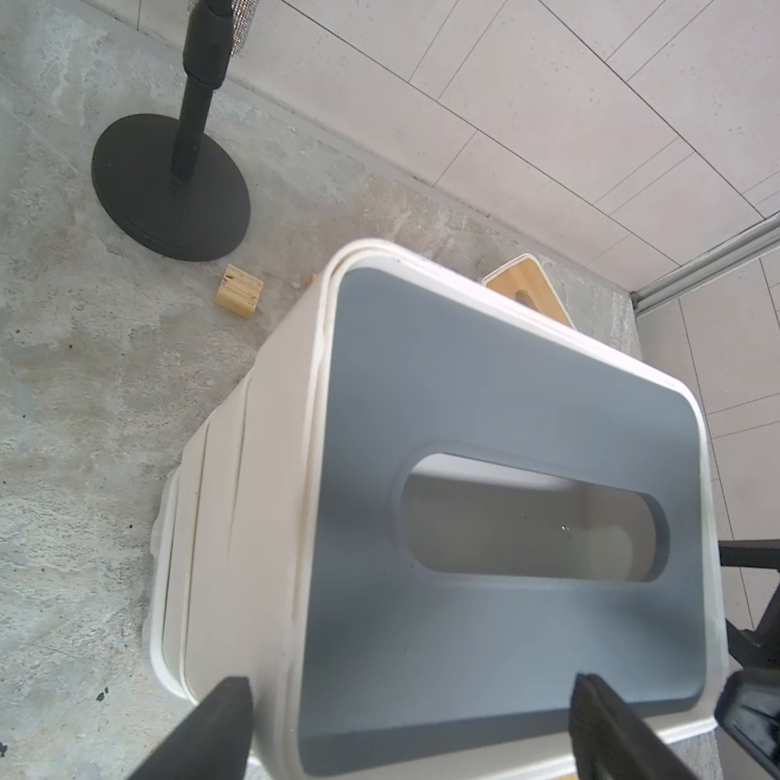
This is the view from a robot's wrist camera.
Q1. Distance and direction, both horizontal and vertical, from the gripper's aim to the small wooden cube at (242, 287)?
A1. 5.4 inches left / 0.5 inches up.

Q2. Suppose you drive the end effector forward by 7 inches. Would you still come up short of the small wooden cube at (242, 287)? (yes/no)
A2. Yes.

